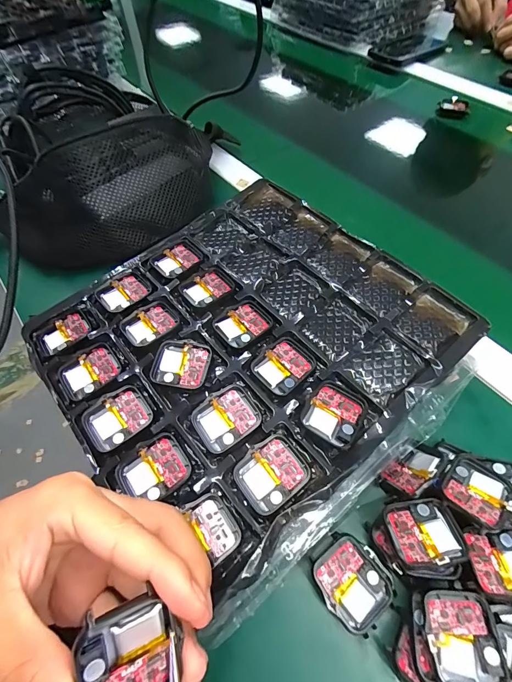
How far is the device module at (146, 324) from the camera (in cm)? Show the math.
Opposite edges: (128, 340), (170, 310)
Actual size ~ 4.2 cm
Size in the image = sqrt((170 - 128)**2 + (340 - 310)**2) = 52 px
Focal length ~ 330 px
Distance from the camera = focal length * actual size / size in the image = 330 * 4.2 / 52 = 26.7 cm
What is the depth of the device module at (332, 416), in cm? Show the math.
Opposite edges: (309, 400), (356, 430)
Actual size ~ 3.7 cm
Size in the image = sqrt((356 - 309)**2 + (430 - 400)**2) = 56 px
Distance from the camera = focal length * actual size / size in the image = 330 * 3.7 / 56 = 21.8 cm
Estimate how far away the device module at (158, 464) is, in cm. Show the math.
Opposite edges: (122, 491), (183, 452)
Actual size ~ 4.7 cm
Size in the image = sqrt((183 - 122)**2 + (491 - 452)**2) = 72 px
Distance from the camera = focal length * actual size / size in the image = 330 * 4.7 / 72 = 21.5 cm
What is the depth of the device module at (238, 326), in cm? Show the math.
Opposite edges: (224, 341), (260, 312)
Actual size ~ 3.7 cm
Size in the image = sqrt((260 - 224)**2 + (341 - 312)**2) = 46 px
Distance from the camera = focal length * actual size / size in the image = 330 * 3.7 / 46 = 26.5 cm
